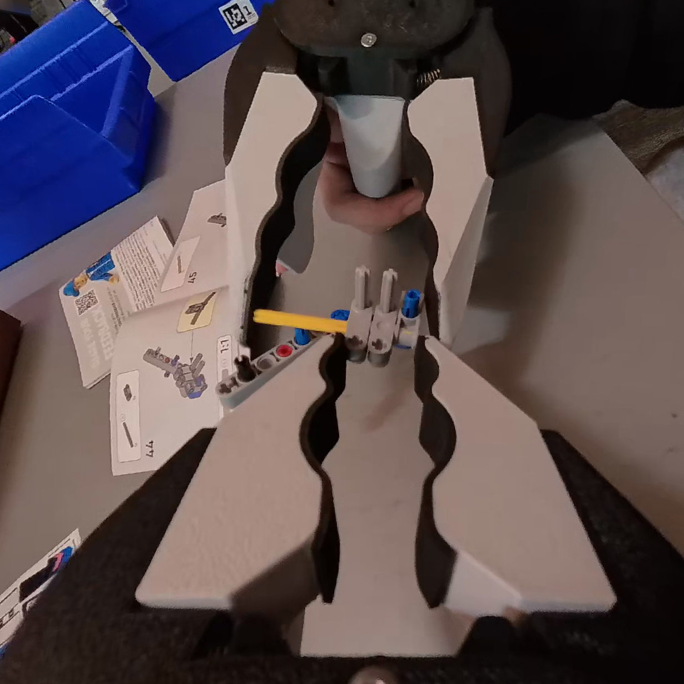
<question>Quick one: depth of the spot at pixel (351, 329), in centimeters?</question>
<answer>Around 14.6 centimeters.</answer>
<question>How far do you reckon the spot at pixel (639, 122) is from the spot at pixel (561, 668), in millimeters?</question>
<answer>That's roughly 329 millimeters.</answer>
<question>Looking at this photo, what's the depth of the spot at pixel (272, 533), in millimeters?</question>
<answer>I'd estimate 71 millimeters.</answer>
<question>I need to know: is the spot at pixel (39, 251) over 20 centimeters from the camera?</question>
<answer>yes</answer>
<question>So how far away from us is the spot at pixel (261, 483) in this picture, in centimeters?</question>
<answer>Roughly 8.1 centimeters.</answer>
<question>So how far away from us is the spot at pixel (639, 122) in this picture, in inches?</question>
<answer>Roughly 11.0 inches from the viewpoint.</answer>
